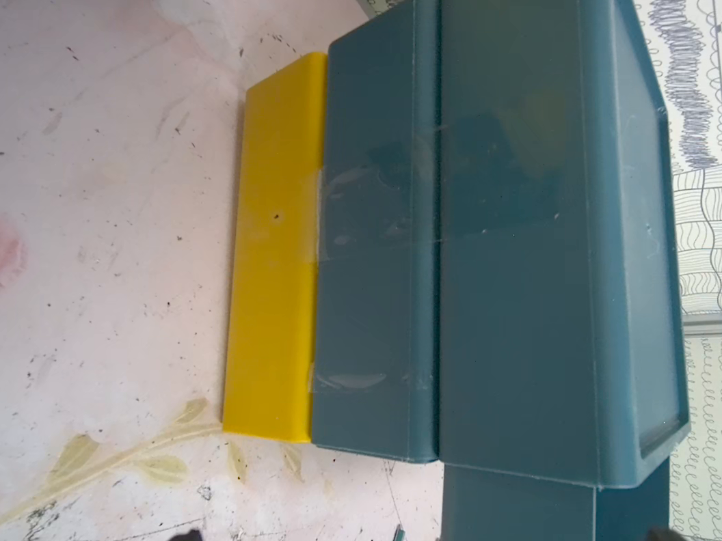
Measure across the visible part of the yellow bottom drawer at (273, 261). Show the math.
Real size ≈ 19.5 cm
Edges: (265, 438), (283, 67)
Apparent size = √((283 − 265)² + (438 − 67)²) = 371 px
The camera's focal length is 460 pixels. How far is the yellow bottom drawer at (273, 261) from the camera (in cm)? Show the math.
Depth = focal length × real size ÷ apparent size = 460 × 19.5 ÷ 371 = 24.2 cm
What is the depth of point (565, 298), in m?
0.16
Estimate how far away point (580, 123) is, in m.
0.17
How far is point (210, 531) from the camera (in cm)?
26.3
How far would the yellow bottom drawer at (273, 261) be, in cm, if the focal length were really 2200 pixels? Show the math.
Depth = focal length × real size ÷ apparent size = 2200 × 19.5 ÷ 371 = 115.6 cm
